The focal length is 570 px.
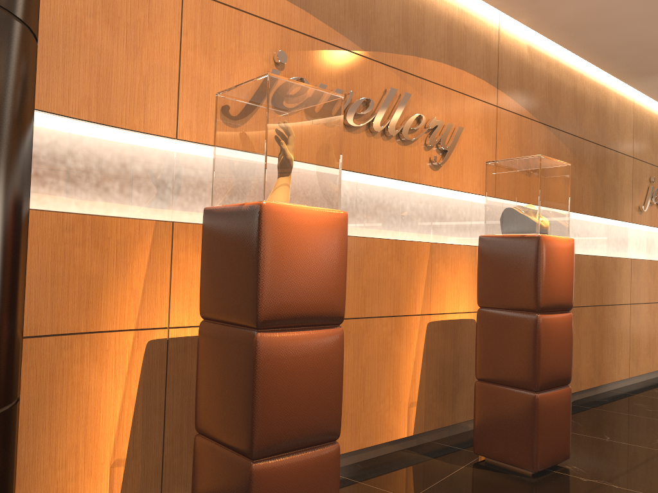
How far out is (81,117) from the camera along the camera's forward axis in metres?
2.45

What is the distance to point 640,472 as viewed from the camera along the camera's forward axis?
144 inches

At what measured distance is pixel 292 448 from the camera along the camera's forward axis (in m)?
2.24

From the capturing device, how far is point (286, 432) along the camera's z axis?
220 centimetres

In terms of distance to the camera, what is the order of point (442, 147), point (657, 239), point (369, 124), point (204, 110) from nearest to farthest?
point (204, 110) < point (369, 124) < point (442, 147) < point (657, 239)

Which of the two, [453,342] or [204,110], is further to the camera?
[453,342]

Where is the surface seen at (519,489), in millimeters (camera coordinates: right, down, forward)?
(1104, 1409, 3302)

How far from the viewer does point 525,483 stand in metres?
3.39

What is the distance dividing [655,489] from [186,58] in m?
3.59

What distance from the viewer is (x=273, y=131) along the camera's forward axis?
2211 mm

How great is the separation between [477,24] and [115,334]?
140 inches

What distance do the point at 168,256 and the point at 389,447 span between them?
210 centimetres

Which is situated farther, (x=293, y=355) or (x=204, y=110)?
(x=204, y=110)

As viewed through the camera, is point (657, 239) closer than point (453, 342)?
No

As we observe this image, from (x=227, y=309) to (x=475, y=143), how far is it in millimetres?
2859

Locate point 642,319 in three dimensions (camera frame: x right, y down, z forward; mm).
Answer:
(3654, 851, 6647)

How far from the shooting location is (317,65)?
11.1ft

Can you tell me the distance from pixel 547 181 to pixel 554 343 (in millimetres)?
1026

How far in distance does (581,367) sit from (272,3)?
178 inches

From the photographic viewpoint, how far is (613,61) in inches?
216

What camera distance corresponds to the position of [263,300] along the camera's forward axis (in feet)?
7.02

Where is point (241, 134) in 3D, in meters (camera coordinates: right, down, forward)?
(-0.36, -0.46, 2.32)

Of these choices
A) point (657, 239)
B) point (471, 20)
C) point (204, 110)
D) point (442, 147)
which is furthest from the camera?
point (657, 239)
